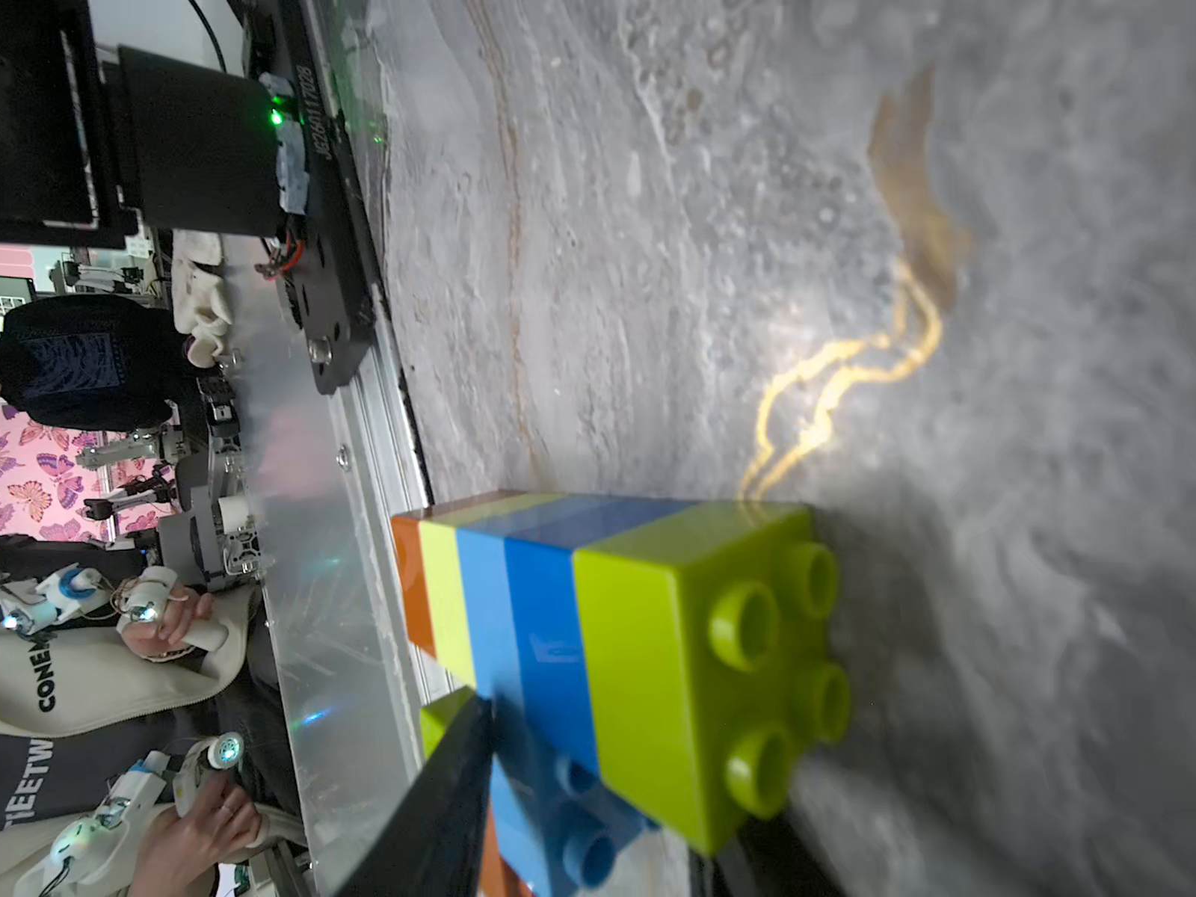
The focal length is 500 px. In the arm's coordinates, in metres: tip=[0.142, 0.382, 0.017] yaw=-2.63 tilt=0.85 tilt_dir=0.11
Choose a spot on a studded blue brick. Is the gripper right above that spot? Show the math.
Studded blue brick: at (570, 807)
Going straight down, the gripper lands at: (593, 725)
Offset right in the picture ≈ 0.009 m (as if seen from straight overhead; perspective puts the point's pixel left of the landing spot)
Offset up in the picture ≈ -0.003 m
Picture right, in the arm's axes = (cos(yaw), sin(yaw)) = (cos(-2.63), sin(-2.63)) = (-0.872, -0.490)
Picture up, in the arm's axes = (-sin(yaw), cos(yaw)) = (0.490, -0.872)
Move = offset right × picture right + offset up × picture up = 0.009 × (-0.872, -0.490) + (-0.003) × (0.490, -0.872) = (-0.009, -0.002) m
Goal = tip + move = (0.142, 0.382) + (-0.009, -0.002) = (0.133, 0.380) m
Length of the move = √((-0.009)² + (-0.002)²) = 0.009 m
Lined up (within 0.02 m)? 0.009 < 0.02, so yes
